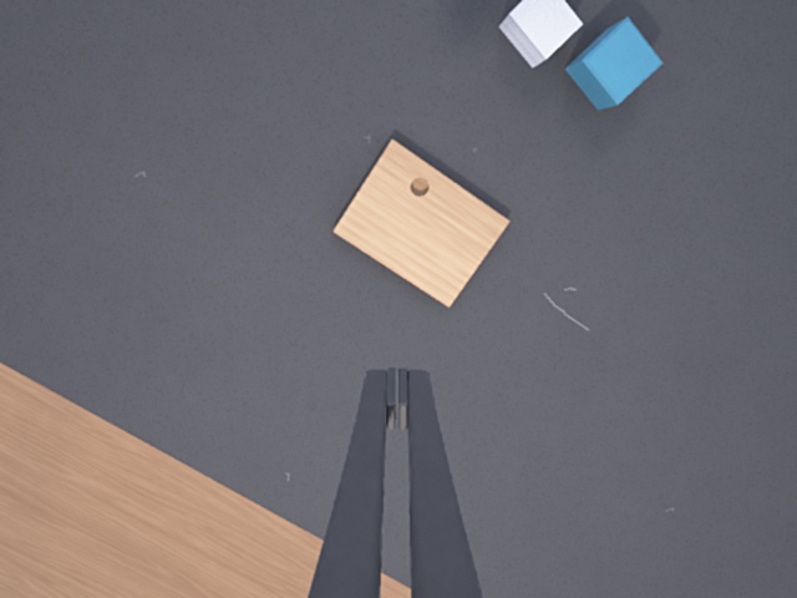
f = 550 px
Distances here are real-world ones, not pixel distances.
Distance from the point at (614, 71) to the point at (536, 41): 3.9 cm
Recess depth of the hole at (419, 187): 0.5 cm
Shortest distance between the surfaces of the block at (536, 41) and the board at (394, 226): 6.8 cm
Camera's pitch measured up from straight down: 14 degrees
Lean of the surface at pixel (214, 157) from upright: 90 degrees
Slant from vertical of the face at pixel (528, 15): 90 degrees
